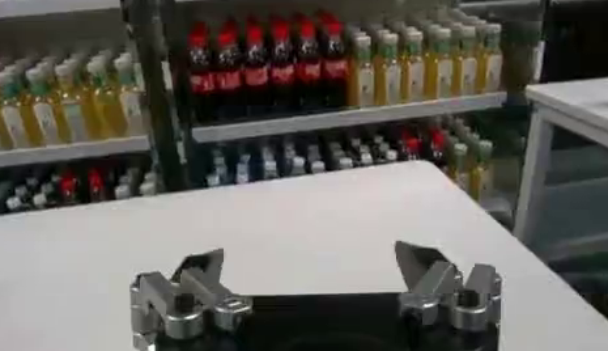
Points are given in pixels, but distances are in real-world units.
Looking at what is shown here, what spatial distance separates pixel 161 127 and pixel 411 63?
0.671 metres

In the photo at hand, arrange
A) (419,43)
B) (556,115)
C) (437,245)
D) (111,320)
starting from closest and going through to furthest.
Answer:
1. (111,320)
2. (437,245)
3. (556,115)
4. (419,43)

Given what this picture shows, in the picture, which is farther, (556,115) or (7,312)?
(556,115)

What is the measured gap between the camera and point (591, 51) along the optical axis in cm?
210.9

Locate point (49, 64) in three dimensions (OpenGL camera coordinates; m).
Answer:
(-0.657, 0.284, -1.099)

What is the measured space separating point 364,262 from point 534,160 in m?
0.813

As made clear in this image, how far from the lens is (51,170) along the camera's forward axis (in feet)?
4.292

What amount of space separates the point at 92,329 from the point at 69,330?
0.073 feet

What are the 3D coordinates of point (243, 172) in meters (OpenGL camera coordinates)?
(-0.172, 0.010, -1.244)

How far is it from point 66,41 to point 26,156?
16.13 inches

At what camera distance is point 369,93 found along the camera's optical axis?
1185 mm

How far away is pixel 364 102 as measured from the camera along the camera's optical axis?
3.907 feet

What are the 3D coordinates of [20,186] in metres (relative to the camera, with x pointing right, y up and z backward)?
(-0.822, -0.032, -1.242)

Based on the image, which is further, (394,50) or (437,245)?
(394,50)

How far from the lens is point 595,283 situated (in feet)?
4.112

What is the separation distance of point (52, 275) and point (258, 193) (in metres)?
0.292

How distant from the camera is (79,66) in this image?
1.101 meters

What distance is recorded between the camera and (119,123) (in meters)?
1.126

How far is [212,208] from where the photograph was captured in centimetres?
63.1

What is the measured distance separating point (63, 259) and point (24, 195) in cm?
81.5

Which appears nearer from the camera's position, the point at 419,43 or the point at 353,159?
the point at 419,43

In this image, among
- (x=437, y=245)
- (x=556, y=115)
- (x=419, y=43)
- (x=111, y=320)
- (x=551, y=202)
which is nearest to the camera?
(x=111, y=320)

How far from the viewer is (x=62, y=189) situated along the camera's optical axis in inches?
46.20
